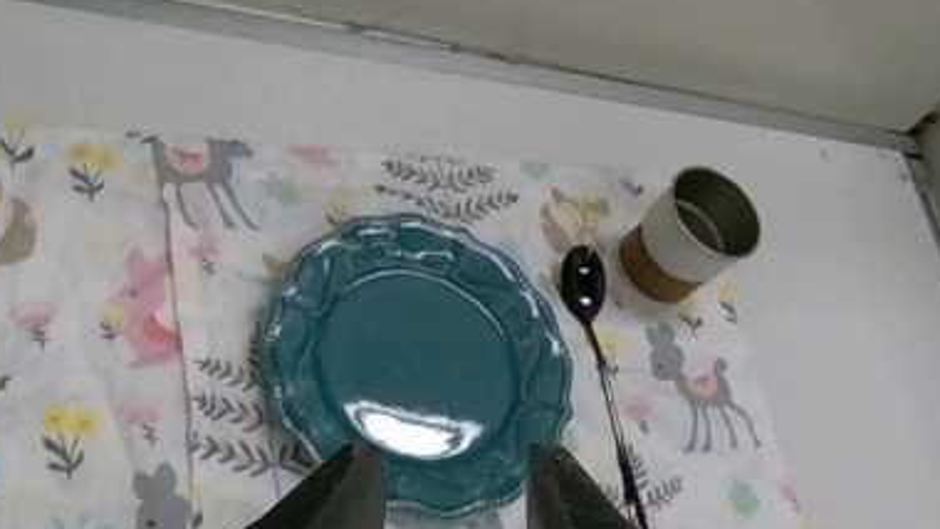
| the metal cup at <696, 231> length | 4.0 in |
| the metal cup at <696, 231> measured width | 2.7 in |
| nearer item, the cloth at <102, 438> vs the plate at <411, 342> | the cloth |
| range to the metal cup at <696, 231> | 28.3 in |
